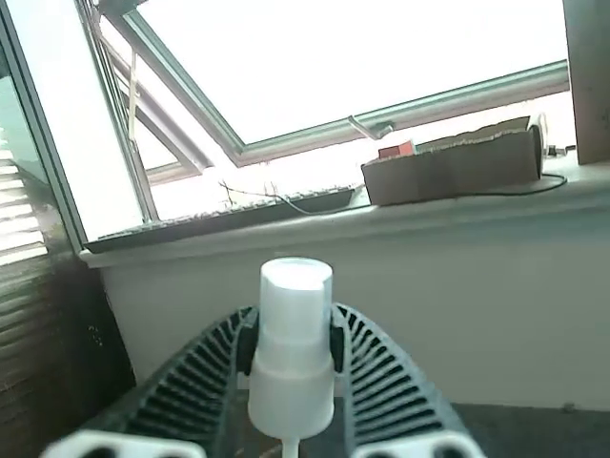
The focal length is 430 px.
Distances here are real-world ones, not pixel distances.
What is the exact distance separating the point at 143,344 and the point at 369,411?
80.3 centimetres

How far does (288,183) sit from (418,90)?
0.394 m

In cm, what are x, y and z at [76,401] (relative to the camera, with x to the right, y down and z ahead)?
(-40.9, 29.4, 73.6)

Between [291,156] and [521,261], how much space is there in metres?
0.676

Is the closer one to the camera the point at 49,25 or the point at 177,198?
the point at 49,25

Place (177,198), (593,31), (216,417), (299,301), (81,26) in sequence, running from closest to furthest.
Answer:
(216,417) → (299,301) → (593,31) → (81,26) → (177,198)

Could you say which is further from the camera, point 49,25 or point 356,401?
point 49,25

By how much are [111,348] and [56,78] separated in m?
0.482

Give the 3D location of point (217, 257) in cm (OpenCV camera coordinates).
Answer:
(-14.9, 4.2, 65.4)

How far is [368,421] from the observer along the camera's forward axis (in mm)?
82

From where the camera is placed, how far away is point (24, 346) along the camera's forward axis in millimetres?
672

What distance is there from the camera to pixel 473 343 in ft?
1.726

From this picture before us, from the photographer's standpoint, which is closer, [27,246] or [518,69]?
[27,246]

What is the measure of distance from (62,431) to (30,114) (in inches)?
20.35

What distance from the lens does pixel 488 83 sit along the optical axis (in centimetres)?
78.8

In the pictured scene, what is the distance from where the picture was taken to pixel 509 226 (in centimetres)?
46.6

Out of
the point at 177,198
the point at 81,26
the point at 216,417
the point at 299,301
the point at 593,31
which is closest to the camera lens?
the point at 216,417

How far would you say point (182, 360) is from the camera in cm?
9.7

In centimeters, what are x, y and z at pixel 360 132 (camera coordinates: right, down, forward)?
(9.6, -20.7, 91.4)

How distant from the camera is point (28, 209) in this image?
0.696 metres

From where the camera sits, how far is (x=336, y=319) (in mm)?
119

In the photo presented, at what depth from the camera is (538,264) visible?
46.7cm

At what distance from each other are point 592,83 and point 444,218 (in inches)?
7.54
